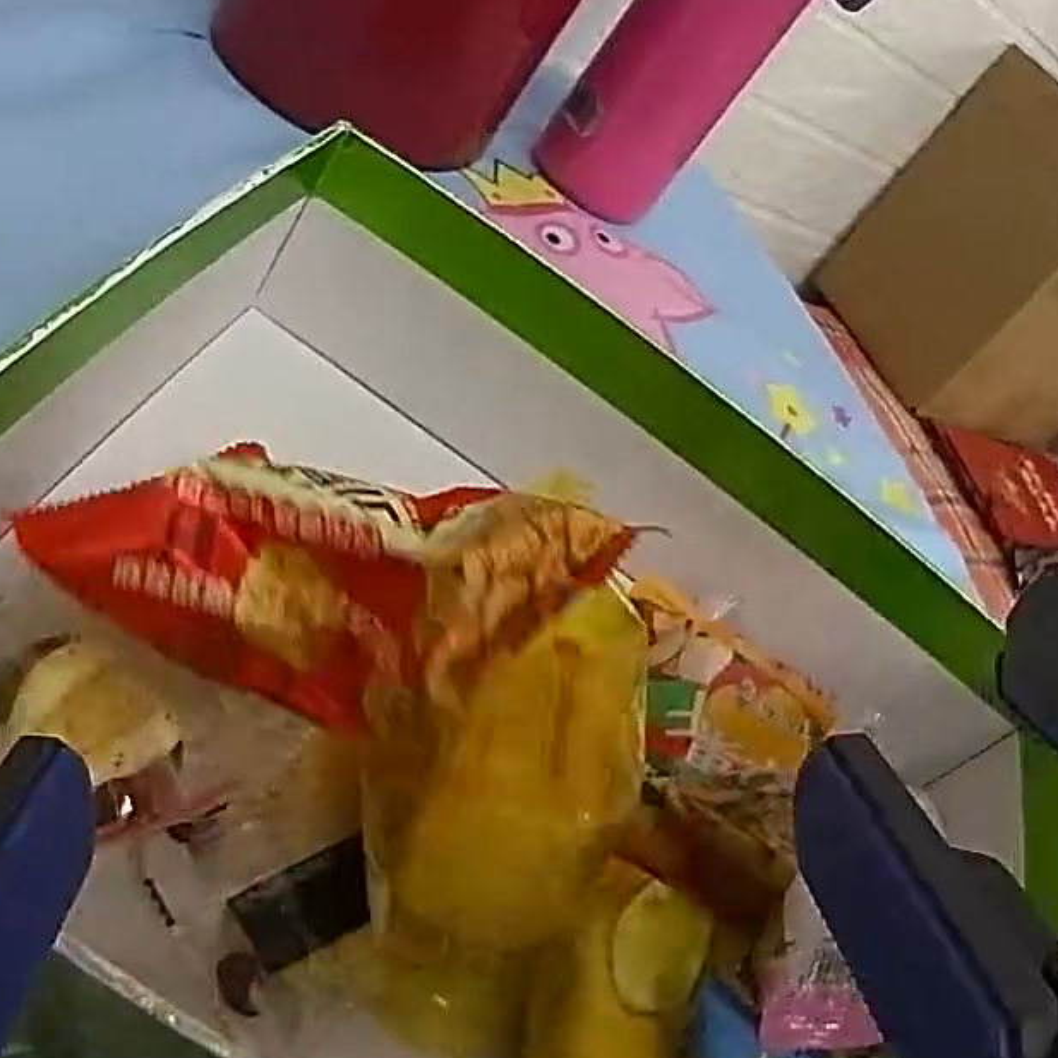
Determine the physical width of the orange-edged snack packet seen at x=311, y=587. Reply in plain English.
I'd estimate 43 mm.
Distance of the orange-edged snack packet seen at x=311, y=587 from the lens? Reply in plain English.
Estimated at 186 mm.
